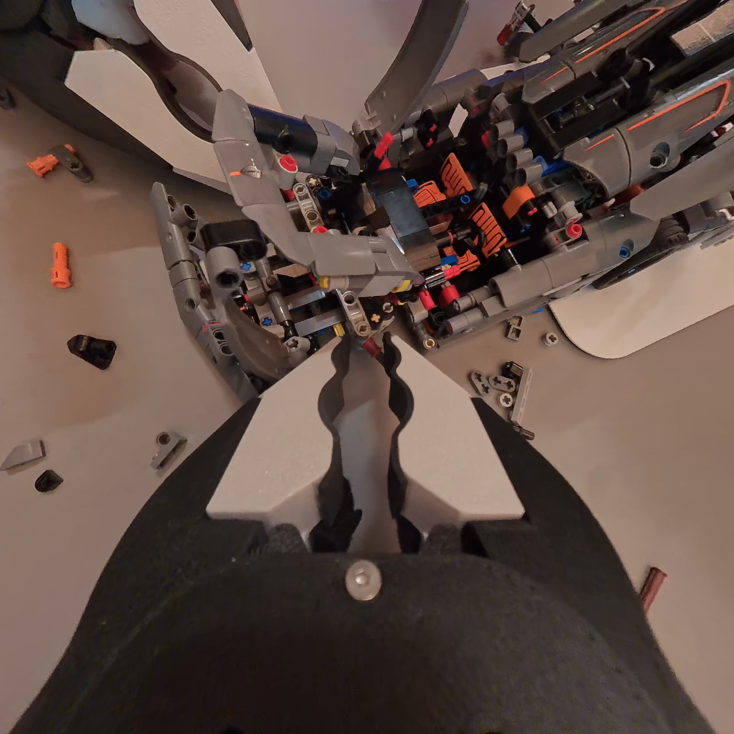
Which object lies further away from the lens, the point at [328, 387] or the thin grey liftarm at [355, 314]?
thin grey liftarm at [355, 314]
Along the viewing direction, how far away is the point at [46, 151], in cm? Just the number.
17.7
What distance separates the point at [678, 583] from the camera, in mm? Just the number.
160
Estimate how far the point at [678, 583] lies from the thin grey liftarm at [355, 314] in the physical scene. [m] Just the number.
0.216
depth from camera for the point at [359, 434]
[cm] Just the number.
16.0
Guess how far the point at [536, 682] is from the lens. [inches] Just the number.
1.6
